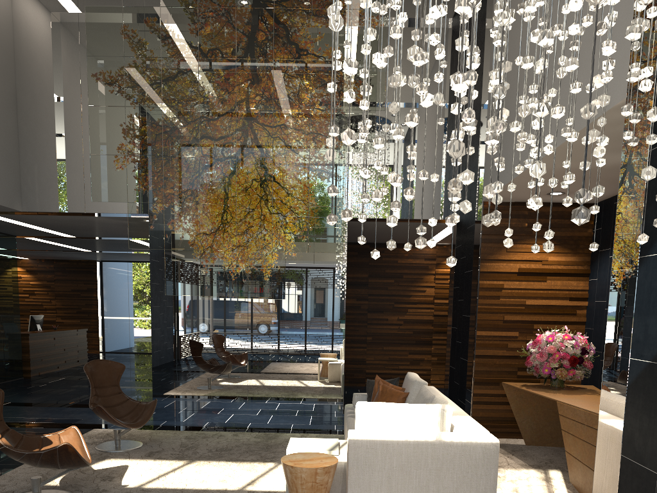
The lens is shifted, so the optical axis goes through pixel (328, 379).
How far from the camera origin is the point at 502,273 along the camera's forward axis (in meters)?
6.49

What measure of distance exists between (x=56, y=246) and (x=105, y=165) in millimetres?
6744

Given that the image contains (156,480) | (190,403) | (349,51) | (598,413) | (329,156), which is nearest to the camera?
(329,156)

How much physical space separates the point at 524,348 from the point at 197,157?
461cm

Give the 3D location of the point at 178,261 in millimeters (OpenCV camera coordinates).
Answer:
(-1888, -1485, 6973)

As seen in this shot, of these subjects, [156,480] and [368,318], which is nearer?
[156,480]

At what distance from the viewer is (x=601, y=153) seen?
2106mm

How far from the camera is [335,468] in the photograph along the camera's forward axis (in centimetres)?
372

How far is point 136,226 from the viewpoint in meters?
6.92

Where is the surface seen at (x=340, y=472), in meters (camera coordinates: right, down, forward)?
(0.09, 0.68, 4.05)

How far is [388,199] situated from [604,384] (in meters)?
5.09

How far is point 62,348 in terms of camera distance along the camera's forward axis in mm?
12714

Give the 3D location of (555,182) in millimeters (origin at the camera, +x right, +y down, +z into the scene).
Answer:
(837, -724, 2037)

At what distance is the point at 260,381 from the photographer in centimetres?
809

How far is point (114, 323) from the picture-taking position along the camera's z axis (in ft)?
56.2

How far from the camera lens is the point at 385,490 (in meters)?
3.80

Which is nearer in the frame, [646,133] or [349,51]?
[646,133]

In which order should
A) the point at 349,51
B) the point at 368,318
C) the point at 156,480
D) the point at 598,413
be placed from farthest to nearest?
1. the point at 368,318
2. the point at 349,51
3. the point at 156,480
4. the point at 598,413

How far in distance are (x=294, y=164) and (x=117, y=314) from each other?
1198cm

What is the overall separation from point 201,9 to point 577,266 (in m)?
5.39

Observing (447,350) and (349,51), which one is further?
(447,350)

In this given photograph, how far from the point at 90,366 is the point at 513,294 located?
485 cm

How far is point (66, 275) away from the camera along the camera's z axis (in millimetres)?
16634
